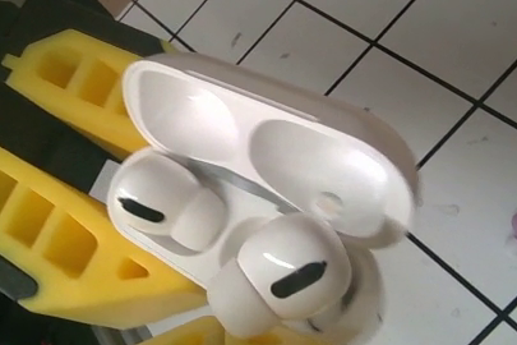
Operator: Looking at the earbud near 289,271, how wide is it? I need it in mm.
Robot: Approximately 14 millimetres.
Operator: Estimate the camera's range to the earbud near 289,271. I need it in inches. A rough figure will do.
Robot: Estimated at 3 inches.
